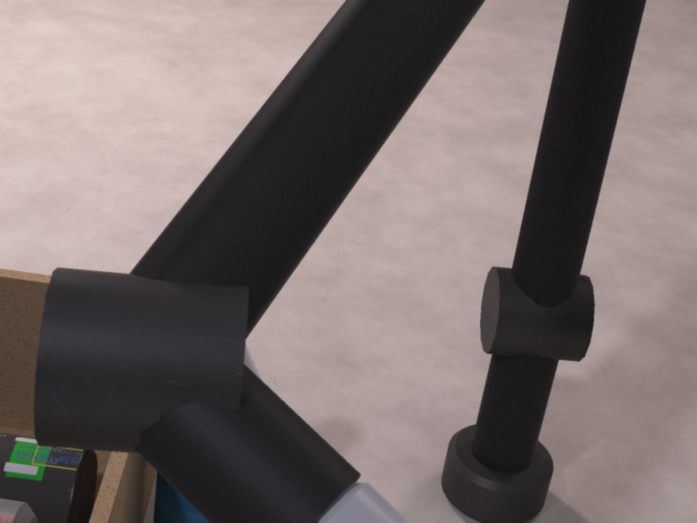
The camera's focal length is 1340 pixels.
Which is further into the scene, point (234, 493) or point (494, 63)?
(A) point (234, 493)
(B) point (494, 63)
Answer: B
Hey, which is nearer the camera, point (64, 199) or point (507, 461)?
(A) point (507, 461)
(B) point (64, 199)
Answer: A
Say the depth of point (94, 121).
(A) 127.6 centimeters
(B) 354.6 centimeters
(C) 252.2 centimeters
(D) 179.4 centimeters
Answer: A
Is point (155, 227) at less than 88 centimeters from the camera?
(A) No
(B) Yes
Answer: A
